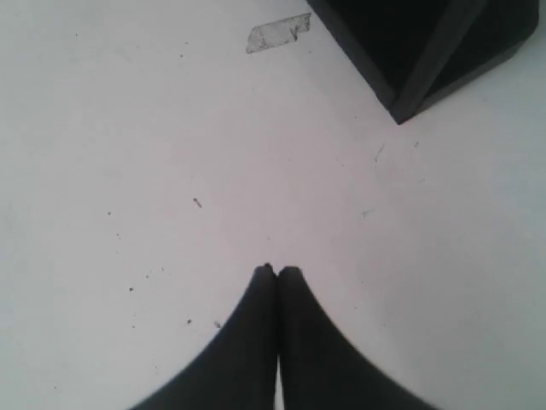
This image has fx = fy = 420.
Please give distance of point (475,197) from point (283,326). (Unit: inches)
About 8.5 in apart.
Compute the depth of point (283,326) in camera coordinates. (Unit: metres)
I'd estimate 0.088 m.
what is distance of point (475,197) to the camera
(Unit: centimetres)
It's about 26.2 cm away.
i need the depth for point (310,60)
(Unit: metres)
Point (310,60) sits about 0.303 m away.
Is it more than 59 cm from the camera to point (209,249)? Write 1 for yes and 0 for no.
0
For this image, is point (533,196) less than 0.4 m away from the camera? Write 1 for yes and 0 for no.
1
